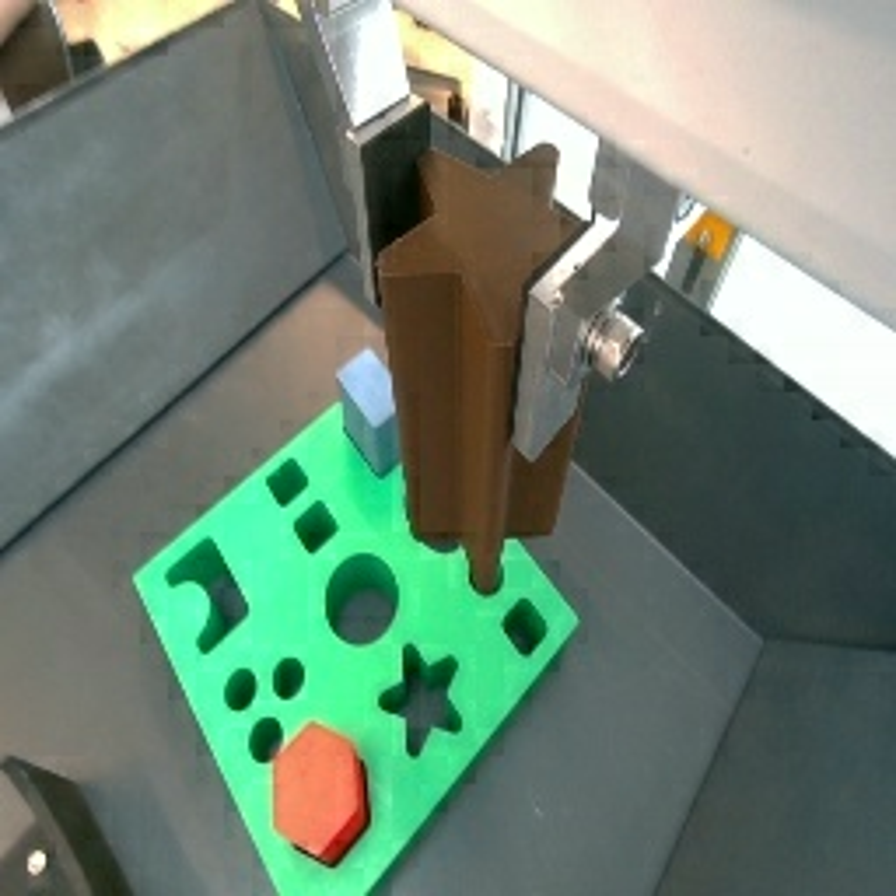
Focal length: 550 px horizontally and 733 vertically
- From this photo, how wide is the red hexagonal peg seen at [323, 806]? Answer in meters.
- 0.049m, roughly.
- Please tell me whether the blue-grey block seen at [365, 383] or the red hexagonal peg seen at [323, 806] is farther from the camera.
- The blue-grey block sits farther back.
